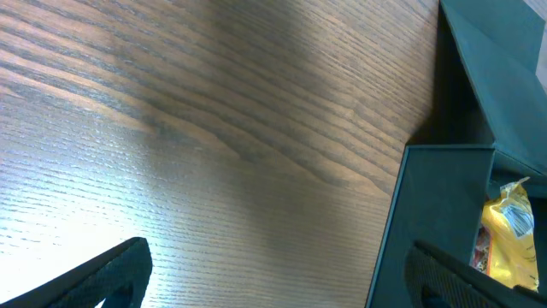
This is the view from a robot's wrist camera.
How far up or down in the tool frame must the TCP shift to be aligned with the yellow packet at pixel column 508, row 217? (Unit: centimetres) Down by 6.6 cm
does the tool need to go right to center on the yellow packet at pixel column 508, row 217 Yes
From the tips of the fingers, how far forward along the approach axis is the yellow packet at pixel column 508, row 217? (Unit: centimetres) About 10.0 cm
